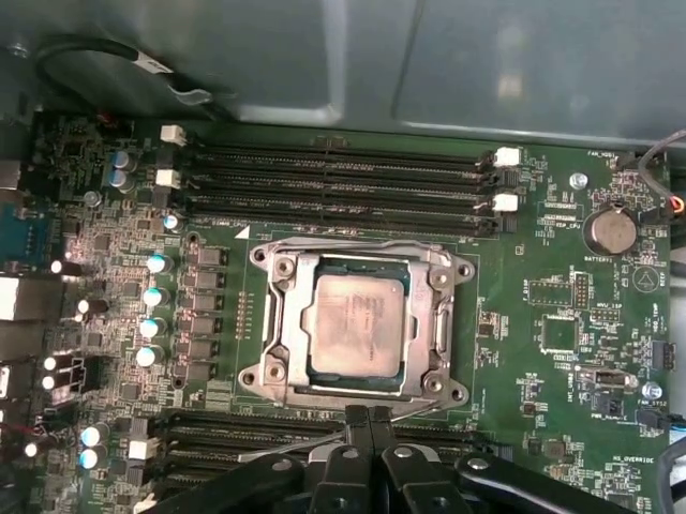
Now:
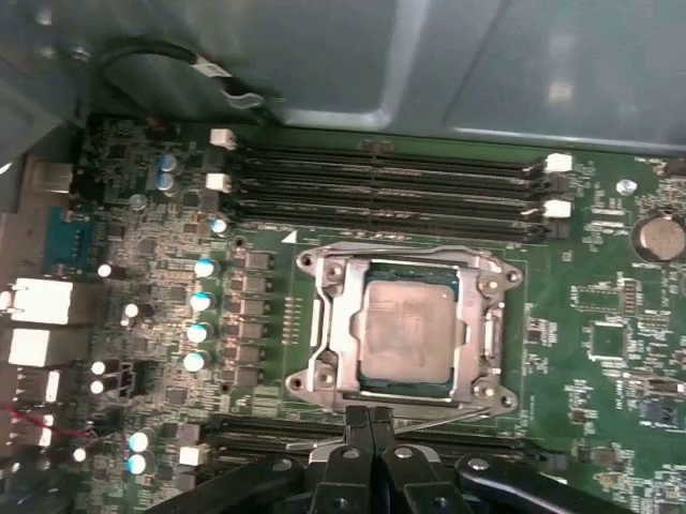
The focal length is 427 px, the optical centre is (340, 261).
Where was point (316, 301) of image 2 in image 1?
[268, 296]
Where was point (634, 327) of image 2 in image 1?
[585, 320]
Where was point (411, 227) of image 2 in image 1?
[363, 222]
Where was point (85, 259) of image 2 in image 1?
[39, 256]
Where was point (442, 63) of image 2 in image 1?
[377, 58]
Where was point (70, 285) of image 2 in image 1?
[16, 281]
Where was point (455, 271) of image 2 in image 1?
[405, 265]
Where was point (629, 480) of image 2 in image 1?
[580, 472]
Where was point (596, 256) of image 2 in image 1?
[548, 250]
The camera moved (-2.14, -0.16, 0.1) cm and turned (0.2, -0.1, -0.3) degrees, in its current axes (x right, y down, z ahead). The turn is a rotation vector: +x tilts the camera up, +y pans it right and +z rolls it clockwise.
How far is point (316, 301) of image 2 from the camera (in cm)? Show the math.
In image 1: (268, 296)
Lens distortion: small
Without the rotation = (268, 296) rotated by (-0.2, 0.1, 0.3) degrees = (269, 297)
Shift in x = 269 - 316 = -47 px
Pixels from centre = 269 - 340 = -71 px
Depth = (focal length · move right - pixels from centre · move ahead) / shift = (427 · (-2.14) - (-71) · 0.1) / (-47) = (-913.78 - (-7.1)) / (-47) = -906.68 / (-47) = 19.3 cm
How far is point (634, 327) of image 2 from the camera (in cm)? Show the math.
In image 1: (585, 320)
Lens distortion: small
Without the rotation = (585, 320) rotated by (-0.2, 0.1, 0.3) degrees = (586, 323)
Shift in x = 586 - 634 = -48 px
Pixels from centre = 586 - 340 = 246 px
Depth = (focal length · move right - pixels from centre · move ahead) / shift = (427 · (-2.14) - 246 · 0.1) / (-48) = (-913.78 - 24.6) / (-48) = -938.38 / (-48) = 19.5 cm
